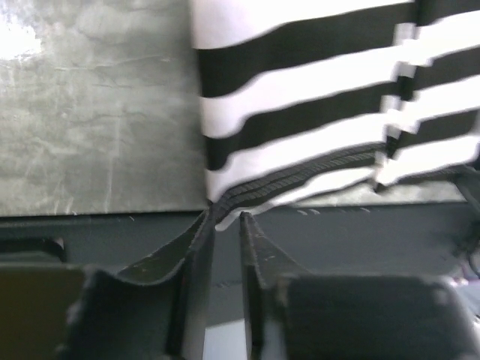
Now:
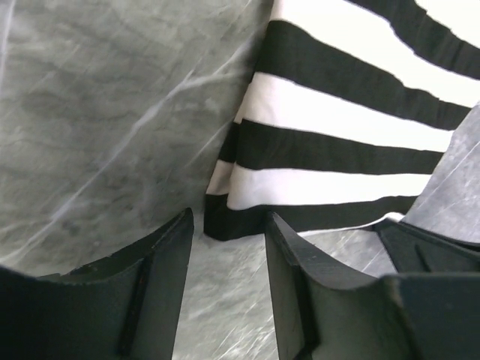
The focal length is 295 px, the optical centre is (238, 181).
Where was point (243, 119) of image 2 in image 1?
moved
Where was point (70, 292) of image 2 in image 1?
on the gripper
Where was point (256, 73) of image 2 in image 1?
moved
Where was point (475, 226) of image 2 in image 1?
out of view
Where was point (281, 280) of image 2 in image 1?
on the gripper
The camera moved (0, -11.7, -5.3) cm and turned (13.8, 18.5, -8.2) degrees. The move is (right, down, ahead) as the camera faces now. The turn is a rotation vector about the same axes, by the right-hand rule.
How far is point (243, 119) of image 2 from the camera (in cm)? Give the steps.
Match in image 1: it moved, so can't triangulate
Depth ≈ 11.9 cm
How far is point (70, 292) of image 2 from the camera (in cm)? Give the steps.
Match in image 1: it moves with the camera, so can't triangulate
Depth ≈ 4.5 cm
